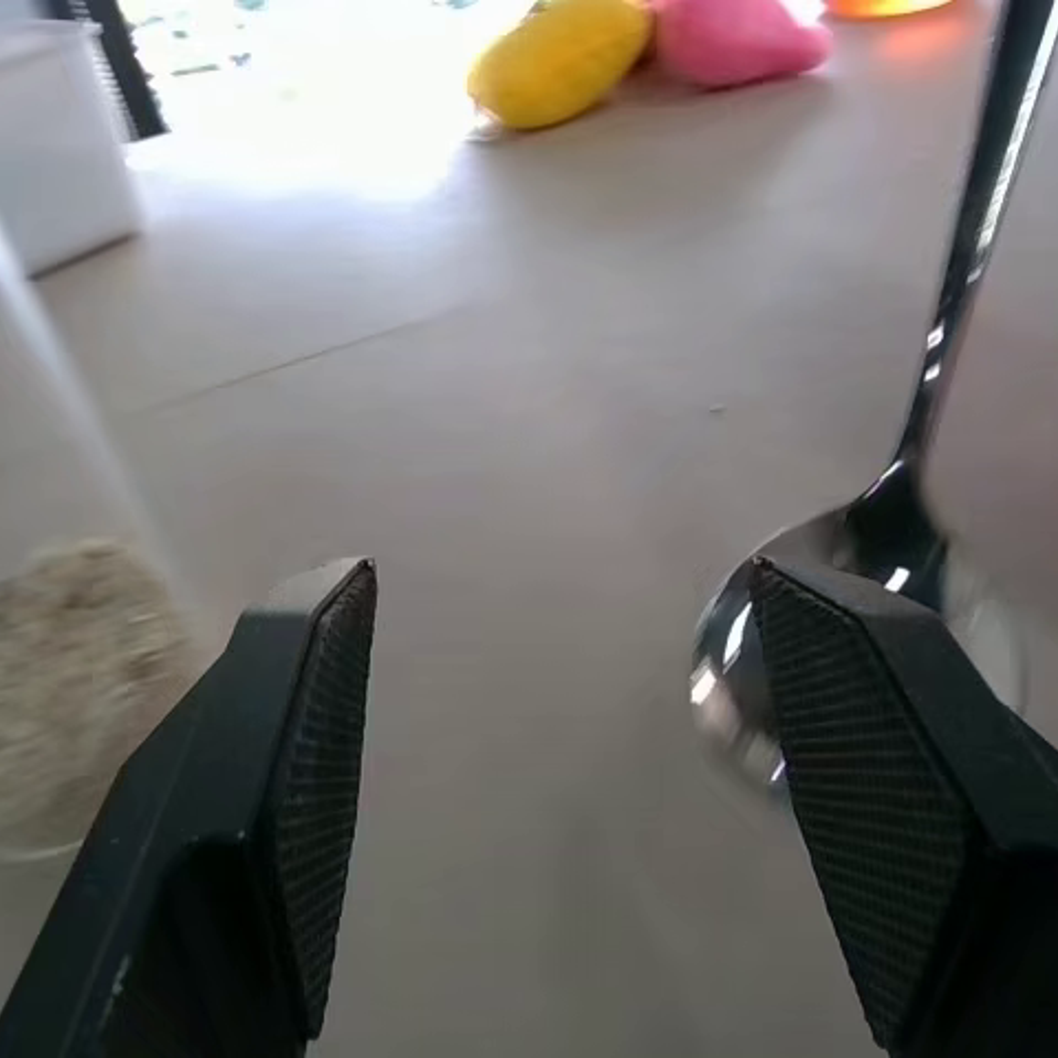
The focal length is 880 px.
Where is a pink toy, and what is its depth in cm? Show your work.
Location: (713, 42)
Edge pixels: (655, 44), (827, 44)
Apparent size = 827 - 655 = 172 px
Real size ≈ 8.8 cm
Distance = focal length · real size / apparent size = 880 · 8.8 / 172 = 45.0 cm
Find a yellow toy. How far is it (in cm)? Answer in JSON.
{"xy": [560, 60], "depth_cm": 43.3}
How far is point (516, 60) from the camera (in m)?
0.433
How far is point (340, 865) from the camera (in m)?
0.077
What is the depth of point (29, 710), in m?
0.150
